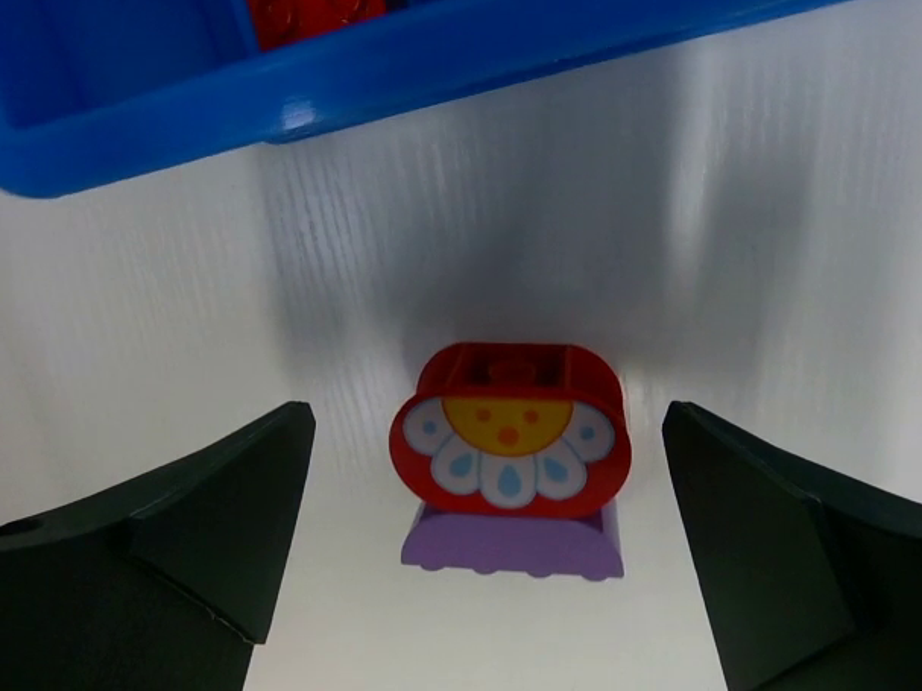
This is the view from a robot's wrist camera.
To crop the red half-round lego seen at (511, 429) out of the photo while keeping the purple block seen at (541, 547), which edge should you trim from: bottom or top? -> top
Want the blue tray seen at (132, 67) farther from the image centre? Push it from which side, right or left? -> right
